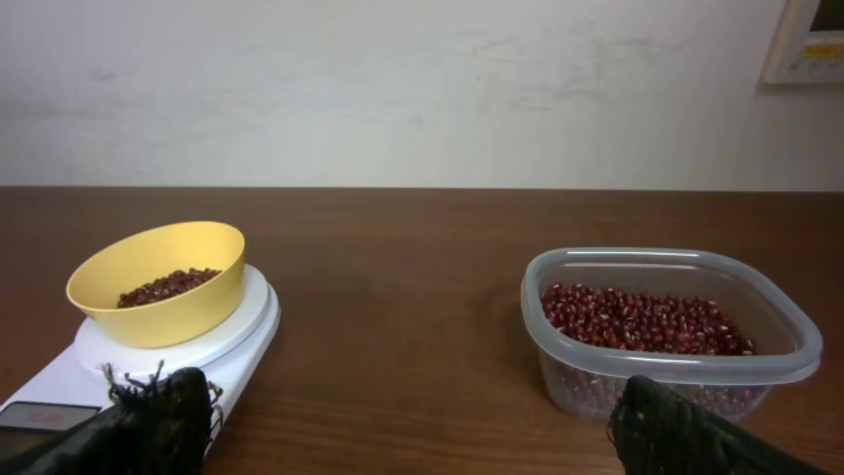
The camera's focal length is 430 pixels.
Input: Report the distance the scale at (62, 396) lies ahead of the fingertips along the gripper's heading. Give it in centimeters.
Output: 15 centimeters
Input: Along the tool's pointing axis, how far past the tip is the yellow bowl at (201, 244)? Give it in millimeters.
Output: 262 millimeters
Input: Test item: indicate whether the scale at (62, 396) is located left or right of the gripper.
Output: Left
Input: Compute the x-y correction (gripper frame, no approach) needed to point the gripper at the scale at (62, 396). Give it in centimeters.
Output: Left 24 centimeters, down 15 centimeters
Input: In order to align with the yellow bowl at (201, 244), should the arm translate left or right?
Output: Left
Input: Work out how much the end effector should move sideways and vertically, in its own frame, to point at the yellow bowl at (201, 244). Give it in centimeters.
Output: Left 19 centimeters, down 9 centimeters
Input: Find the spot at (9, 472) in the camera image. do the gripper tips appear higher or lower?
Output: Higher
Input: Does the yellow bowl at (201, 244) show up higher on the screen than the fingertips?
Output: Yes
